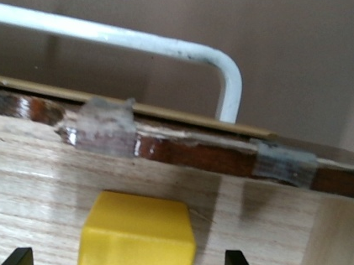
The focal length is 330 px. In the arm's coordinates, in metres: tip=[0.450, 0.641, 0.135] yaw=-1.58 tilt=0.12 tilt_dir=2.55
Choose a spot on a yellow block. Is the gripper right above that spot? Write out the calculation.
Yellow block: at (133, 264)
Where the gripper would land: (131, 257)
Gap right in the picture: about 0.004 m
Gap up in the picture: about 0.013 m, after correcting for the viewing angle (in raw pixels, the point is below the landing spot)
Picture right, in the arm's axes = (cos(yaw), sin(yaw)) = (cos(-1.58), sin(-1.58)) = (-0.009, -1.000)
Picture up, in the arm's axes = (-sin(yaw), cos(yaw)) = (1.000, -0.009)
Move = gap right * picture right + gap up * picture up = 0.004 * (-0.009, -1.000) + 0.013 * (1.000, -0.009) = (0.013, -0.004) m
Goal = tip + move = (0.450, 0.641) + (0.013, -0.004) = (0.463, 0.637) m
Distance to move = sqrt(0.013^2 + (-0.004)^2) = 0.014 m
Lined up (within 0.02 m)? 0.014 < 0.02, so yes
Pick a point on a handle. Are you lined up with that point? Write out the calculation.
Handle: at (133, 38)
Where the gripper would land: (131, 257)
Gap right in the picture: about 0.005 m
Gap up in the picture: about 0.106 m
Picture right, in the arm's axes = (cos(yaw), sin(yaw)) = (cos(-1.58), sin(-1.58)) = (-0.009, -1.000)
Picture up, in the arm's axes = (-sin(yaw), cos(yaw)) = (1.000, -0.009)
Move = gap right * picture right + gap up * picture up = 0.005 * (-0.009, -1.000) + 0.106 * (1.000, -0.009) = (0.106, -0.006) m
Goal = tip + move = (0.450, 0.641) + (0.106, -0.006) = (0.556, 0.635) m
Distance to move = sqrt(0.106^2 + (-0.006)^2) = 0.106 m
Lined up (within 0.02 m)? 0.106 >= 0.02, so no
